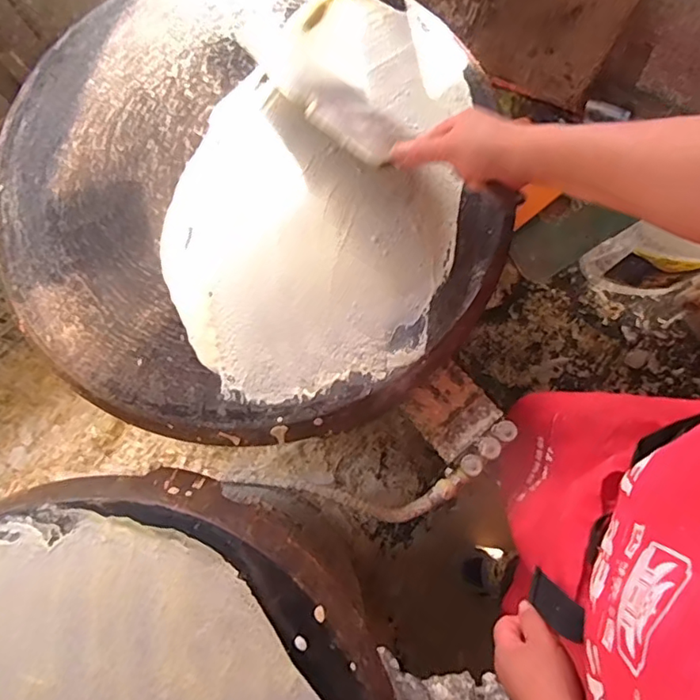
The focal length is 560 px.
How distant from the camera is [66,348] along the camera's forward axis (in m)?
0.648

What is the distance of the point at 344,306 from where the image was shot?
64.1 centimetres

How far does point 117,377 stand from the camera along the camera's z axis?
2.101 feet

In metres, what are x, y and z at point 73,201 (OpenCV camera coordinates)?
(-0.334, -0.181, 0.681)

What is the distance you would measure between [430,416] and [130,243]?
42.1 centimetres

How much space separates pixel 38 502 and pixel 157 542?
14.6 centimetres

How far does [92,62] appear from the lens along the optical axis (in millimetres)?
723

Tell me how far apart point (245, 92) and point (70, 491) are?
1.684ft

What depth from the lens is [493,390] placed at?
1391 mm

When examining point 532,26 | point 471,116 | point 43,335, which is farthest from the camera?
point 532,26

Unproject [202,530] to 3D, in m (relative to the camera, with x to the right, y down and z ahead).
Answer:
(-0.158, 0.194, 0.605)

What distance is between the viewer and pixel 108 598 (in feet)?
1.952

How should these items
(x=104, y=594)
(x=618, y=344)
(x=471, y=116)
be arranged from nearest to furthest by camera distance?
(x=471, y=116), (x=104, y=594), (x=618, y=344)

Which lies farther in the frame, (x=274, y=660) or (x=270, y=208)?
(x=270, y=208)

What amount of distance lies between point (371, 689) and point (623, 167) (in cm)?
55.4

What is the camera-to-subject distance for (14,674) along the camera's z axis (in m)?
0.589

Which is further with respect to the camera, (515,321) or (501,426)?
(515,321)

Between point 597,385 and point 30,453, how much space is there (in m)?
1.410

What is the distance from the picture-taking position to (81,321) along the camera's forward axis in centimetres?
65.4

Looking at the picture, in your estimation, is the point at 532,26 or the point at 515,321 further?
the point at 515,321

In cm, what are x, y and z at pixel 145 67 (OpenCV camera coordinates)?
(-26.0, -36.1, 71.3)

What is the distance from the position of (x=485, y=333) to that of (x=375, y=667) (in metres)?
0.937

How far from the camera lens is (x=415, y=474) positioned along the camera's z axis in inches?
53.30
